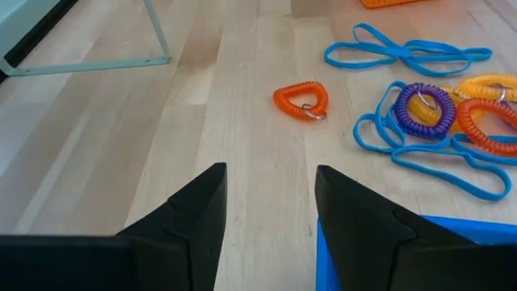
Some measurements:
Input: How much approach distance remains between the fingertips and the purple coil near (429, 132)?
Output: Roughly 13.4cm.
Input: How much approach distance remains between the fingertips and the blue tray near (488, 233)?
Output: Roughly 2.5cm.
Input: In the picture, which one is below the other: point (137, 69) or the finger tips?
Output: In the picture, the finger tips are below point (137, 69).
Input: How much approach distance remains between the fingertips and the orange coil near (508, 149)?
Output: Roughly 11.0cm.
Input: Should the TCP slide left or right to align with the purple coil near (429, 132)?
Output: That's right.
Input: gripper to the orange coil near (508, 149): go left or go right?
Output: Right, judging by the image.
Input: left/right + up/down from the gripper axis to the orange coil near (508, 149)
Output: Aligning the claw with the orange coil near (508, 149) in the end effector's frame takes 18.9cm right and 4.0cm down.
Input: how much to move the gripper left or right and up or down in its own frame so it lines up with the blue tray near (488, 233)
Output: The alignment correction needed for the blue tray near (488, 233) in the tool frame is 11.0cm right and 4.5cm down.
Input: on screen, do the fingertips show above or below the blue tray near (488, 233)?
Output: In the photo, the fingertips are above the blue tray near (488, 233).
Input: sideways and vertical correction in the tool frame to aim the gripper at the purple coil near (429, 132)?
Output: It's 14.2cm right and 3.5cm down in the gripper's frame.
